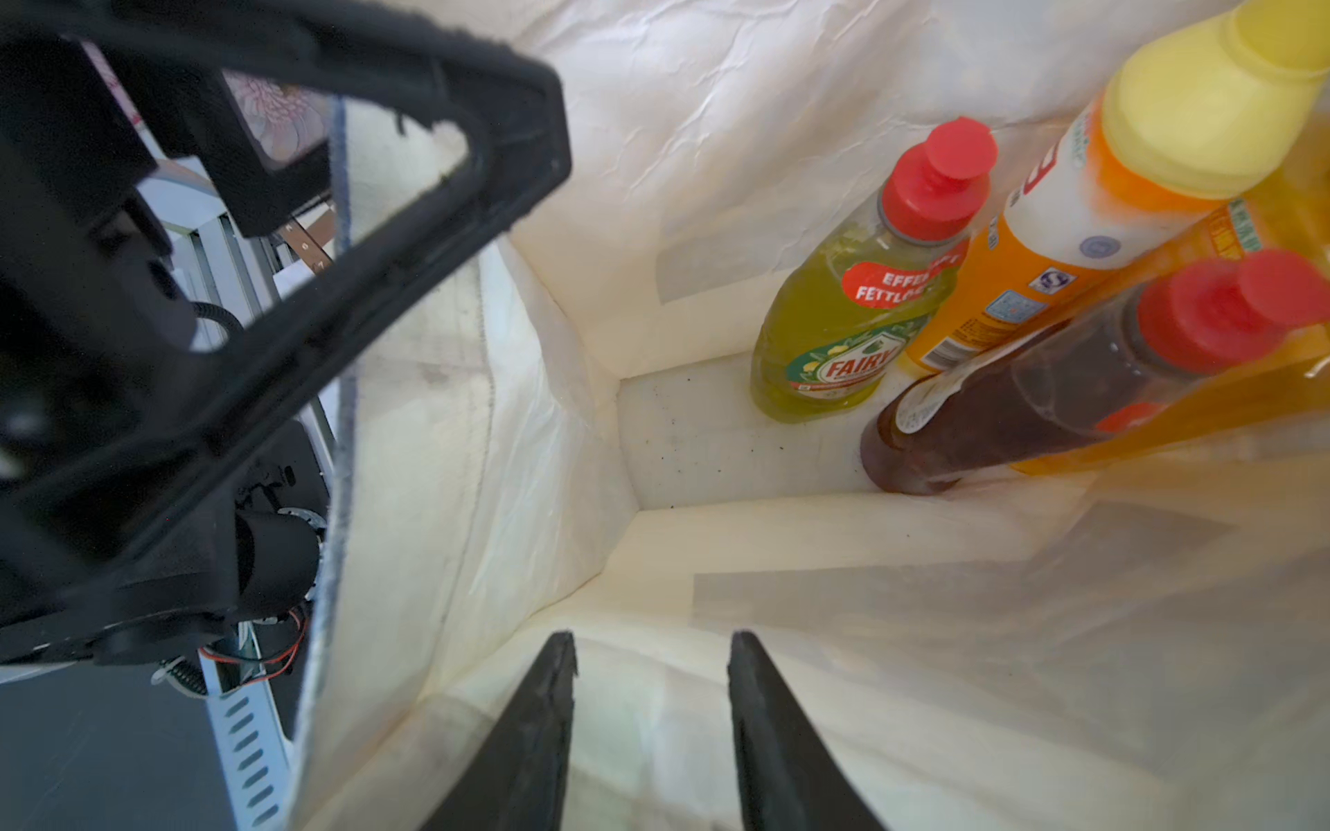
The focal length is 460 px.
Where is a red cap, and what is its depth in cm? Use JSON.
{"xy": [935, 192], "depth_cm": 14.8}
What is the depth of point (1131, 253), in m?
0.171
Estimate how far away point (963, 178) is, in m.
0.142
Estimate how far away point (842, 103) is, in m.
0.186
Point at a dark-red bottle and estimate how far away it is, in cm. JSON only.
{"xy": [1046, 396], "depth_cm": 17.0}
